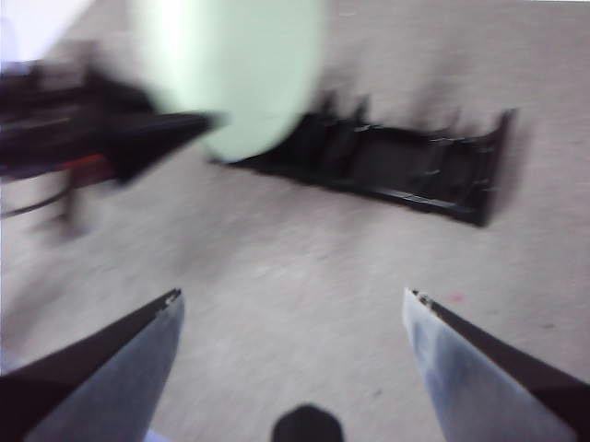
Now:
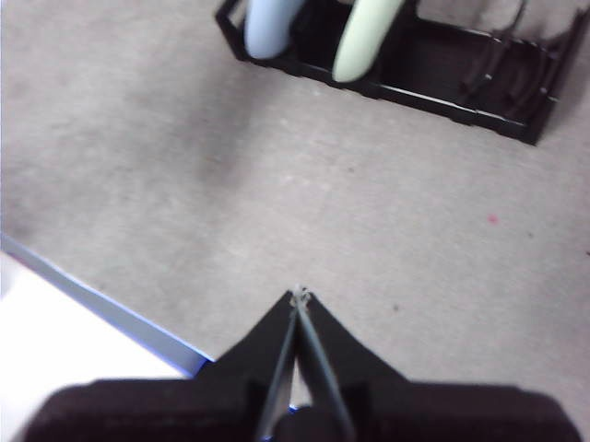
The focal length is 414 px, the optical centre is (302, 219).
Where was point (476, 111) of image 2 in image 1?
[428, 201]
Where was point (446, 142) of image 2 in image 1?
[407, 228]
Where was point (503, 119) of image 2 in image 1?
[453, 207]
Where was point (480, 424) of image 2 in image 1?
on the gripper
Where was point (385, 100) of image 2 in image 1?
[349, 193]
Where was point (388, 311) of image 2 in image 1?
[371, 397]
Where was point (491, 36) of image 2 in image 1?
[435, 136]
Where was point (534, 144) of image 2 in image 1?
[483, 228]
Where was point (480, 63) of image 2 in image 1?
[428, 159]
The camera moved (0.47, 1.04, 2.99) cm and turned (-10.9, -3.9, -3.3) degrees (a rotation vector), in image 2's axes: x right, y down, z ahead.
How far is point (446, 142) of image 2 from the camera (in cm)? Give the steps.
Same point in image 1: (407, 228)
Lens distortion: small
Corrected for the turn = (407, 228) rotated by (10.9, 3.9, 3.3) degrees = (441, 155)
Parallax in y = 155 - 142 = 13 px
Pixels from centre = 155 - 219 = -64 px
Depth = (focal length * move down - pixels from centre * move ahead) / parallax = (414 * 1.04 - (-64) * 2.99) / 13 = (430.56 - (-191.36)) / 13 = 621.92 / 13 = 47.8 cm
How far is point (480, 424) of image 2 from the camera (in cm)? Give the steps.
Same point in image 1: it moves with the camera, so can't triangulate
Depth by eye ~ 5.4 cm
